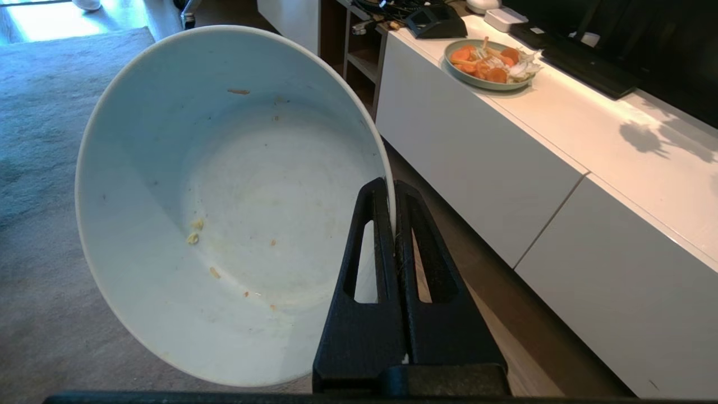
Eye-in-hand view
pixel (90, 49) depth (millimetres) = 1499
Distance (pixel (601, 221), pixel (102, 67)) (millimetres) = 1733
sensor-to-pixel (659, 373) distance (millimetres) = 617
